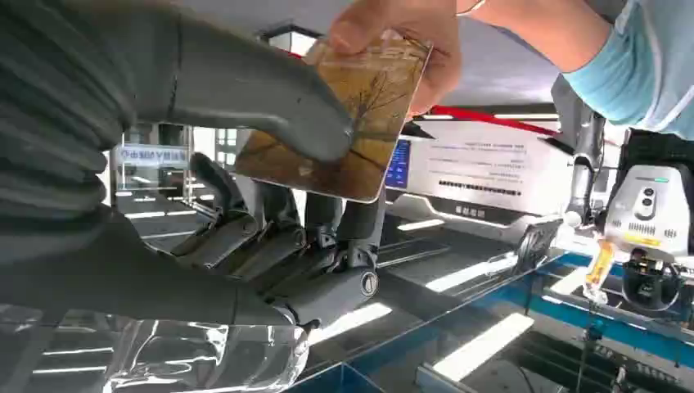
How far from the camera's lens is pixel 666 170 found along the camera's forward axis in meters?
1.367

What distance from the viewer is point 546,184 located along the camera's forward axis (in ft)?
19.953

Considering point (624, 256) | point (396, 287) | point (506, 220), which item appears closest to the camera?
point (624, 256)

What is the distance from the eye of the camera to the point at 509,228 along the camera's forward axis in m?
6.500

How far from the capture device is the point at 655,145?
4.668ft

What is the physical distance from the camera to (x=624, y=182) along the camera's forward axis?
148.0cm

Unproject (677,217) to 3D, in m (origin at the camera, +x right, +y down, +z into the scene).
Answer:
(1.273, 0.070, 1.355)

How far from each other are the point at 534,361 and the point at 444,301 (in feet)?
3.276

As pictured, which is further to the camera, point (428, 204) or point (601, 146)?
point (428, 204)

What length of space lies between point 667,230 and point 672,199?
0.409 ft

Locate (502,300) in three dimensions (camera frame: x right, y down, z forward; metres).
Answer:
(1.774, 1.153, 4.027)

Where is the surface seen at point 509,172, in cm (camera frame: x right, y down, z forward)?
(302.0, -50.1, 659.1)

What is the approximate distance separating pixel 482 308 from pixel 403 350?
139.4cm

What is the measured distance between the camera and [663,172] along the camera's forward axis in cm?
137.5

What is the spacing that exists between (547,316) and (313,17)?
396.7 centimetres

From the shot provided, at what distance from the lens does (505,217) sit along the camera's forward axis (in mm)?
6559

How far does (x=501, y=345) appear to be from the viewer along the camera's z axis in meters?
2.747

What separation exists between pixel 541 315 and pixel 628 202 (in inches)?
119.61

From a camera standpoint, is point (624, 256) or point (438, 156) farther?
point (438, 156)

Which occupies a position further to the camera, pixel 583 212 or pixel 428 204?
pixel 428 204

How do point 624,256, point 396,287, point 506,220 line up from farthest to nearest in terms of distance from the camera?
point 506,220, point 396,287, point 624,256

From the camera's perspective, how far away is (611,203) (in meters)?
1.521

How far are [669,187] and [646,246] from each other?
0.257m
